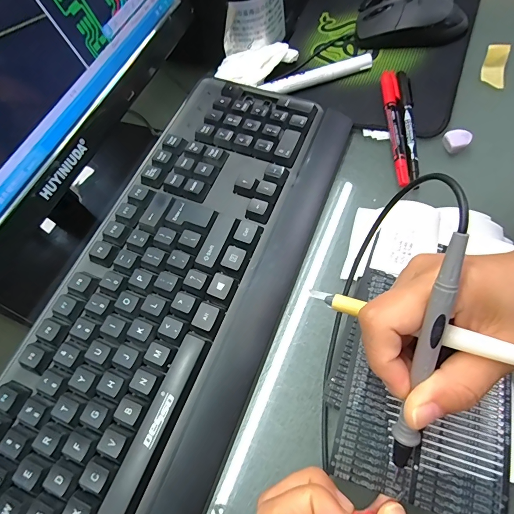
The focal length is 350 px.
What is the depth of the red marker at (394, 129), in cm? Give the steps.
Edge pixels: (387, 71), (405, 187)
Actual size parallel to the image plane ≈ 10.9 cm
Apparent size = √((405 − 387)² + (187 − 71)²) = 117 px
Distance from the camera = focal length × actual size ÷ apparent size = 350 × 10.9 ÷ 117 = 32.6 cm
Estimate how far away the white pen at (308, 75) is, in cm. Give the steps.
Edge pixels: (261, 89), (372, 56)
Actual size parallel to the image plane ≈ 12.2 cm
Apparent size = √((372 − 261)² + (89 − 56)²) = 116 px
Distance from the camera = focal length × actual size ÷ apparent size = 350 × 12.2 ÷ 116 = 36.8 cm
